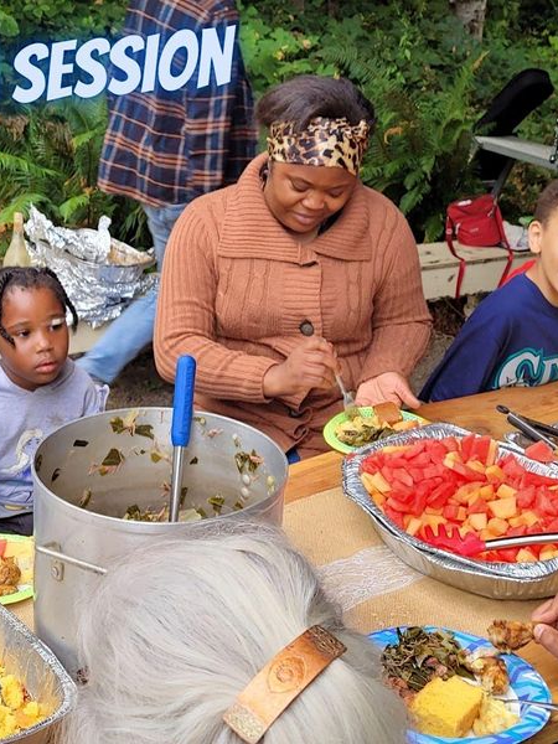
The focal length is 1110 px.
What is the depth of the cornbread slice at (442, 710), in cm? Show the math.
Edges: (408, 702), (484, 701)
Physical size ~ 12.0 cm
Apparent size = sqrt((484 - 408)**2 + (702 - 701)**2) = 76 px
Distance from the camera = focal length * physical size / apparent size = 1110 * 12.0 / 76 = 175.3 cm
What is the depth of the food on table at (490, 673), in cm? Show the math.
Edges: (494, 650), (494, 695)
Physical size ~ 7.6 cm
Apparent size = 695 - 650 = 45 px
Distance from the camera = focal length * physical size / apparent size = 1110 * 7.6 / 45 = 187.5 cm
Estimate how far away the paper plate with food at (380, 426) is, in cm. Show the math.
Edges: (328, 445), (414, 412)
Physical size ~ 23.9 cm
Apparent size = sqrt((414 - 328)**2 + (445 - 412)**2) = 92 px
Distance from the camera = focal length * physical size / apparent size = 1110 * 23.9 / 92 = 288.4 cm
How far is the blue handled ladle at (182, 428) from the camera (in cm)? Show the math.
Edges: (187, 354), (174, 521)
Physical size ~ 27.1 cm
Apparent size = sqrt((187 - 174)**2 + (521 - 354)**2) = 168 px
Distance from the camera = focal length * physical size / apparent size = 1110 * 27.1 / 168 = 179.1 cm
